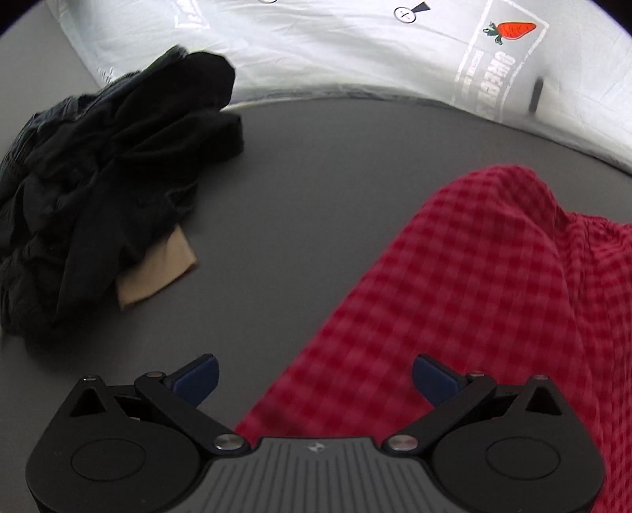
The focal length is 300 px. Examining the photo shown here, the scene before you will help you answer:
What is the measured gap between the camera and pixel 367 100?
14.92 inches

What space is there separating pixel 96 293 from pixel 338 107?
0.392m

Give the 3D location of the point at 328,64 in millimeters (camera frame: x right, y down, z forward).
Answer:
(19, -334, 351)

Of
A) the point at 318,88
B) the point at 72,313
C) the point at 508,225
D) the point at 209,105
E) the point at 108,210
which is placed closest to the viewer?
the point at 508,225

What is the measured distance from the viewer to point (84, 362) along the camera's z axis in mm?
218

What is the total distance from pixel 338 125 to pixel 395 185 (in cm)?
14.2

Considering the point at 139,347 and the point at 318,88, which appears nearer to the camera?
the point at 139,347

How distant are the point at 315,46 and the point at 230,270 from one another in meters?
0.355

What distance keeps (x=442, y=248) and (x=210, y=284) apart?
18.4cm

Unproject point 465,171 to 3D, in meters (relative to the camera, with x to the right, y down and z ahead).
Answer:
(0.164, -0.125, 0.274)

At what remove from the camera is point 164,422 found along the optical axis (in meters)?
0.070

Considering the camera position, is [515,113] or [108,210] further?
[515,113]

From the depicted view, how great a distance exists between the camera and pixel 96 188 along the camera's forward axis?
21.7cm

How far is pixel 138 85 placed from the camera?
22.2 centimetres

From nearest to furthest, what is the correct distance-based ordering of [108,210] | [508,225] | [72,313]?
1. [508,225]
2. [72,313]
3. [108,210]

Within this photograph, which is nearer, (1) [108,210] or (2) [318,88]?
(1) [108,210]

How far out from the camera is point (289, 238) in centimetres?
25.5

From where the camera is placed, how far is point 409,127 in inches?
12.89

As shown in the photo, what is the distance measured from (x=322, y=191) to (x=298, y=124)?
0.155 m

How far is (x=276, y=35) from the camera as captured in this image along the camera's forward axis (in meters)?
0.318

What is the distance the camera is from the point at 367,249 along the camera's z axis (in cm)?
23.8

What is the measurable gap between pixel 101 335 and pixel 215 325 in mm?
133

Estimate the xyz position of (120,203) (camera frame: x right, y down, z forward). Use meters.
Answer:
(-0.199, -0.085, 0.245)
